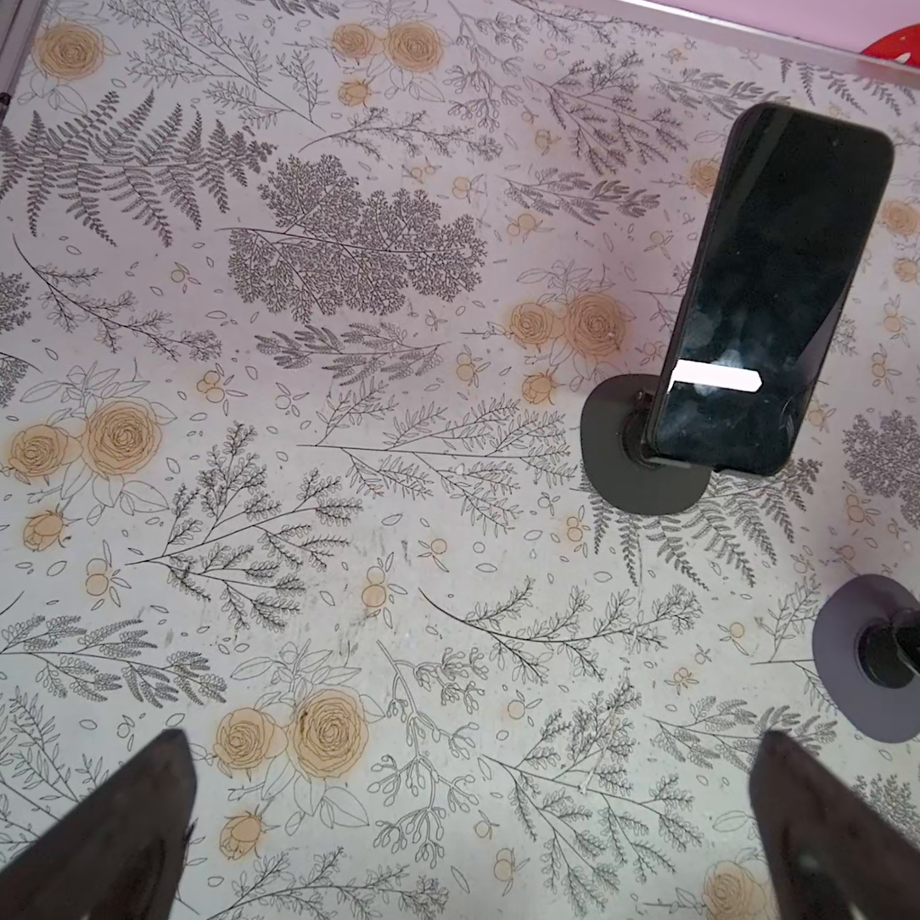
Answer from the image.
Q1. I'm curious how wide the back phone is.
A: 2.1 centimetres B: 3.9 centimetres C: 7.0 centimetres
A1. C

